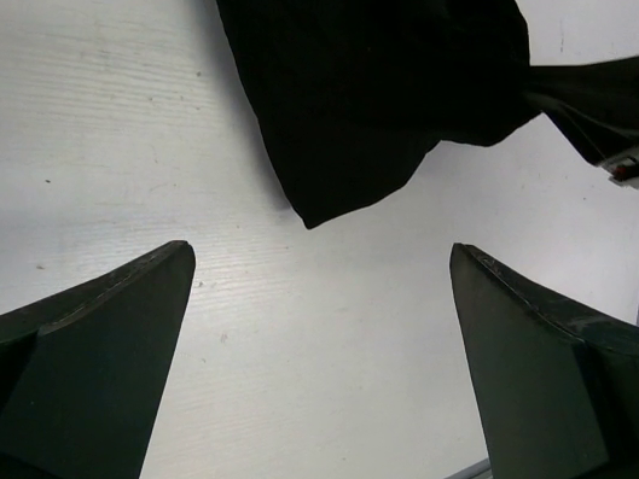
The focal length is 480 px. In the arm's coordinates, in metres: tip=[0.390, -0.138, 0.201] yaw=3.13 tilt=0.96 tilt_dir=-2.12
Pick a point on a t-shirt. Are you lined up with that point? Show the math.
T-shirt: at (358, 39)
Where the gripper would land if lowered straight down: (159, 202)
Offset right in the picture: about 0.130 m
Offset up in the picture: about 0.110 m
Picture right, in the arm's axes = (cos(yaw), sin(yaw)) = (cos(3.13), sin(3.13)) = (-1.000, 0.012)
Picture up, in the arm's axes = (-sin(yaw), cos(yaw)) = (-0.012, -1.000)
Move = offset right * picture right + offset up * picture up = 0.130 * (-1.000, 0.012) + 0.110 * (-0.012, -1.000) = (-0.131, -0.108) m
Goal = tip + move = (0.390, -0.138) + (-0.131, -0.108) = (0.259, -0.246) m
Length of the move = sqrt((-0.131)^2 + (-0.108)^2) = 0.170 m
Lined up (within 0.02 m)? 0.170 >= 0.02, so no
